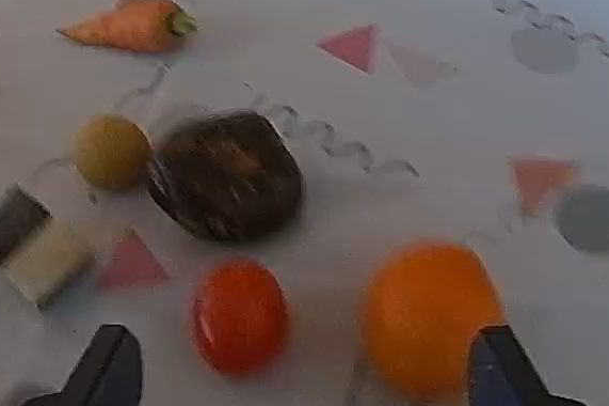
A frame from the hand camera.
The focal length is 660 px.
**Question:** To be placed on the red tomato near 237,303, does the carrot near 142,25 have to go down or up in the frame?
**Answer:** Down

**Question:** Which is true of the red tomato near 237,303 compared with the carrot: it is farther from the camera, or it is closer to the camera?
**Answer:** Closer

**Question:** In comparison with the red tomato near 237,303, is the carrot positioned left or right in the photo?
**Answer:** Left

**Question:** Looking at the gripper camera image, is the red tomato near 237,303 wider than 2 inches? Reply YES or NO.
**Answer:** NO

